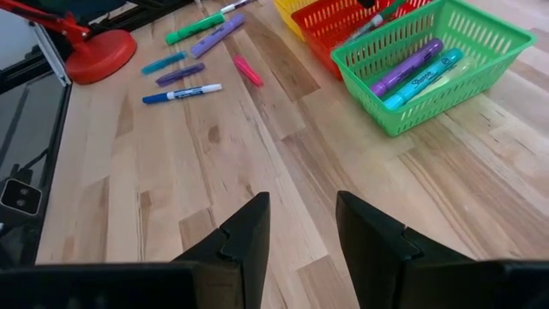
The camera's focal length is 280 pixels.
Prompt: So that the arms' paths don't cross, which object should the right-hand arm in the image handle, the purple marker at (202, 46) or the teal marker at (425, 77)? Format: JSON
Response: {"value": "the teal marker"}

Prompt: After a 90-degree clockwise rotation of the image, is the teal marker at (425, 77) positioned below or above the purple marker at (202, 46)? Format: JSON
Response: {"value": "below"}

